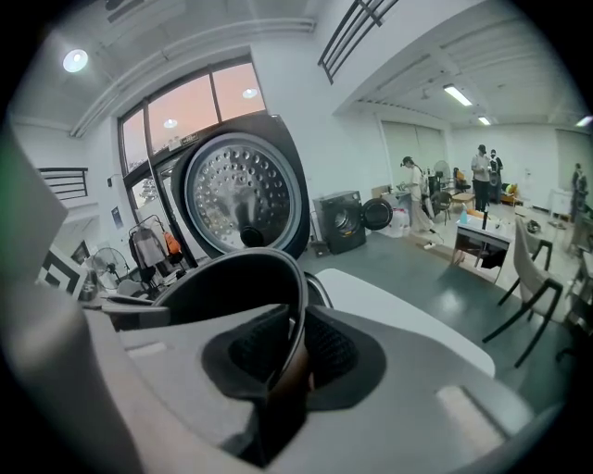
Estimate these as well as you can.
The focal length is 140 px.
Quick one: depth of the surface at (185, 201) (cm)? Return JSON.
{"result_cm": 22.8}

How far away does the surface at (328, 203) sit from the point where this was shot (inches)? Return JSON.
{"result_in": 71.1}

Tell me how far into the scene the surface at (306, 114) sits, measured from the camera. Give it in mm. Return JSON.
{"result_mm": 2031}

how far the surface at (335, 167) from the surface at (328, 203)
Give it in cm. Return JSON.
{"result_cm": 111.8}

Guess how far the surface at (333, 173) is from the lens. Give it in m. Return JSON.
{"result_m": 2.447}

